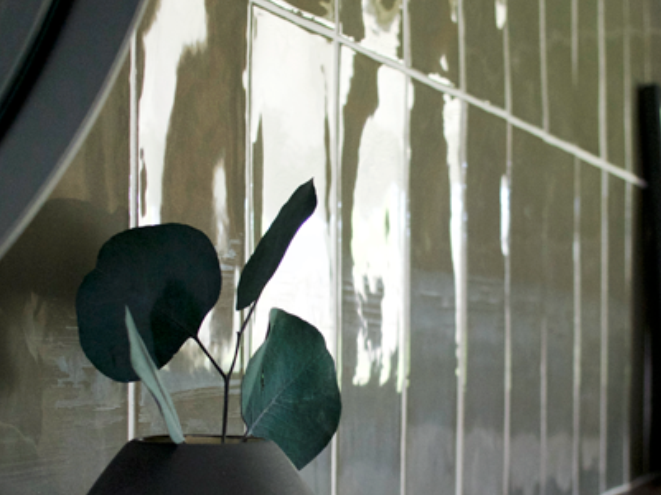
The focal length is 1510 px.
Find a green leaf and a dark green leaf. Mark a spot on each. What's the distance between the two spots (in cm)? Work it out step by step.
Green leaf: pixel (292, 390), depth: about 59.5 cm
Dark green leaf: pixel (149, 292), depth: about 56.6 cm
Difference in the image plane: about 6.4 cm
Depth difference = 59.5 - 56.6 = 2.9 cm
Straight-line distance = sqrt(difference in the image plane^2 + depth difference^2) = sqrt(6.4^2 + 2.9^2) = 7.0 cm
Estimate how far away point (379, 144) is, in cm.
84.0
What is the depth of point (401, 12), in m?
0.86
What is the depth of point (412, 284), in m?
0.89
